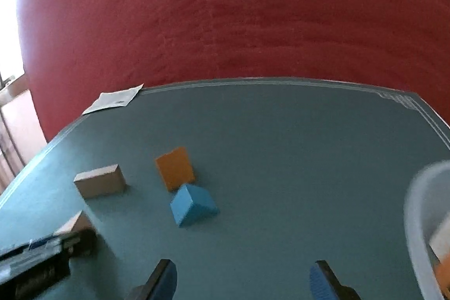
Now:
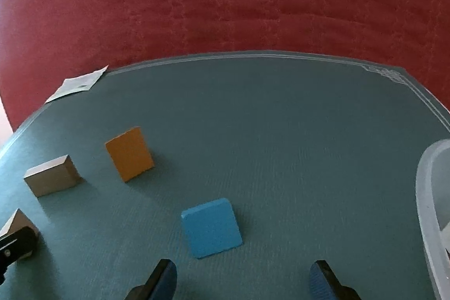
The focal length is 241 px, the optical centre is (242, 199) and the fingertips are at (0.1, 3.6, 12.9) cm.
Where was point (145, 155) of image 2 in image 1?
[188, 169]
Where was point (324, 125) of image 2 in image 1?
[337, 149]
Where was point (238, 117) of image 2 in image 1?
[264, 140]
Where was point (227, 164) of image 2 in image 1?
[253, 181]
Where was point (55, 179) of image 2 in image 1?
[104, 185]
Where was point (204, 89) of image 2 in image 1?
[235, 114]
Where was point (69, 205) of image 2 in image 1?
[118, 208]
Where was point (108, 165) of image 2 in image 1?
[154, 176]
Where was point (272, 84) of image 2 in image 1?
[295, 111]
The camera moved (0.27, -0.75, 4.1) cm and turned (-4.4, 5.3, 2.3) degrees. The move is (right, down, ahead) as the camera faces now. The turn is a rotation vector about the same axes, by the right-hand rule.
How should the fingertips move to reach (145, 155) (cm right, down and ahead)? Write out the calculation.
Same point in image 1: (188, 169)
Lens distortion: too large to triangulate
Depth ≈ 17.8 cm
Right of the camera ≈ -7.6 cm
Down from the camera ≈ -3.5 cm
From the fingertips = (right, down, depth) − fingertips = (-7.6, -3.5, 17.8) − (0.1, 3.6, 12.9) = (-7.7, -7.1, 4.9) cm
Between the fingers? no
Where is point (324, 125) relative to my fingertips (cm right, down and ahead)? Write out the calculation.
Same point in image 1: (337, 149)
Lens distortion: too large to triangulate
Depth ≈ 22.0 cm
Right of the camera ≈ 8.2 cm
Down from the camera ≈ -7.3 cm
From the fingertips = (right, down, depth) − fingertips = (8.2, -7.3, 22.0) − (0.1, 3.6, 12.9) = (8.1, -10.9, 9.1) cm
Between the fingers? no
